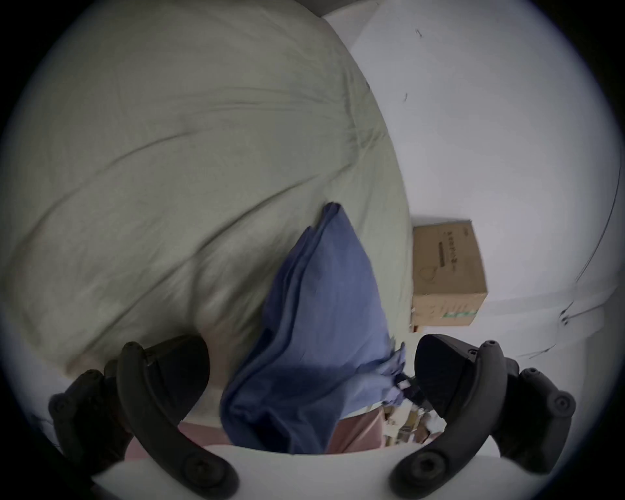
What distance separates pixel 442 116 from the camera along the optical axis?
0.653m

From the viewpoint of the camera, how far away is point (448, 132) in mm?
704

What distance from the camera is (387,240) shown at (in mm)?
391

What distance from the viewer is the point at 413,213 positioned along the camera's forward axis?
1.232 meters

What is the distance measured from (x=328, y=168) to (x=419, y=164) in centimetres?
109.0

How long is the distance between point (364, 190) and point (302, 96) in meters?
0.165

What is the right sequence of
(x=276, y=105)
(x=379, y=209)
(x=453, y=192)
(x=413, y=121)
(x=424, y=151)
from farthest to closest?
1. (x=453, y=192)
2. (x=424, y=151)
3. (x=413, y=121)
4. (x=379, y=209)
5. (x=276, y=105)

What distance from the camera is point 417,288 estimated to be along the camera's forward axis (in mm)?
991

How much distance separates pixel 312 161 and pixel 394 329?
1.643 feet

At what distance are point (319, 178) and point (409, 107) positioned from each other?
1016mm

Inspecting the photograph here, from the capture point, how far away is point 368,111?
0.397m

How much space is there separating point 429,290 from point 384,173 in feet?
2.743

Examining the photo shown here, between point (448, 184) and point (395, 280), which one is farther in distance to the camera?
point (448, 184)

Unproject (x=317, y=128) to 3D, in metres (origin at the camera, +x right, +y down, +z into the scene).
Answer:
(0.005, -0.129, 0.168)

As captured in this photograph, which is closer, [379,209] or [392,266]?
[379,209]

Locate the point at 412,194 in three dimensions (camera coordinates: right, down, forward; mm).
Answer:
(688, -388, 1118)

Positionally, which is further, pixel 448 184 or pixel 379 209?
pixel 448 184

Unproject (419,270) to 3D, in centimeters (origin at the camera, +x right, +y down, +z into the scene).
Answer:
(68.1, 12.7, 105.9)

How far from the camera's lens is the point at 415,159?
0.929 m

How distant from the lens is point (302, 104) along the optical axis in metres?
0.148

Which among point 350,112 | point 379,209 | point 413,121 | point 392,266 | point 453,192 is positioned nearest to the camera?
point 350,112

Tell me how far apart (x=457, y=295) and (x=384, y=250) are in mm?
861

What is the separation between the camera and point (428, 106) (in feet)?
2.134
